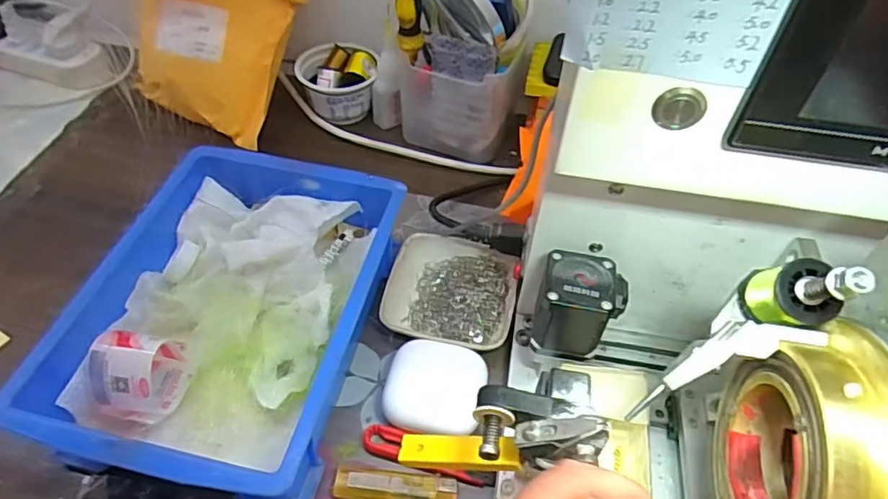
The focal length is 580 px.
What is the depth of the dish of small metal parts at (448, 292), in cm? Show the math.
Edge pixels: (387, 279), (515, 306)
Physical size ≈ 10.3 cm
Size in pixels = √((515 − 387)² + (306 − 279)²) = 131 px
Distance = focal length × physical size ÷ size in pixels = 580 × 10.3 ÷ 131 = 45.6 cm
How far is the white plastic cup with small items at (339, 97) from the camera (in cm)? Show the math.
Edge pixels: (293, 74), (376, 74)
Physical size ≈ 8.5 cm
Size in pixels = 376 − 293 = 83 px
Distance = focal length × physical size ÷ size in pixels = 580 × 8.5 ÷ 83 = 59.4 cm
